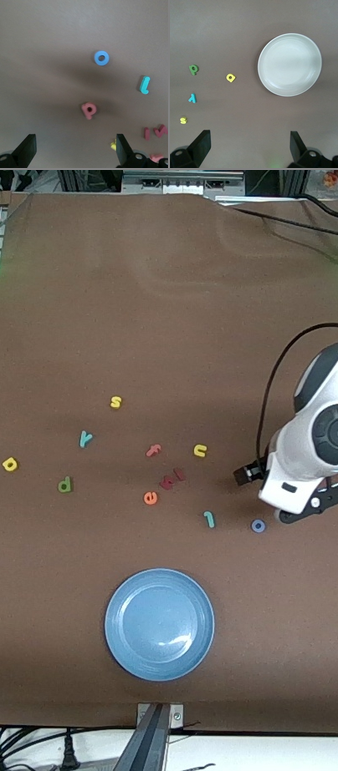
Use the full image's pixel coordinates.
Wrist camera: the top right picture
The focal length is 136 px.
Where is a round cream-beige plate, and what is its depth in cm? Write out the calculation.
Location: (269, 45)
Opposite edges: (257, 64), (321, 64)
Apparent size = 321 − 257 = 64 px
Real size ≈ 19.9 cm
Depth = focal length × real size / apparent size = 136 × 19.9 / 64 = 42.3 cm
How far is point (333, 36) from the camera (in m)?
0.415
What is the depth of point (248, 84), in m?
0.463
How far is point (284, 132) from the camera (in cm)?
52.9
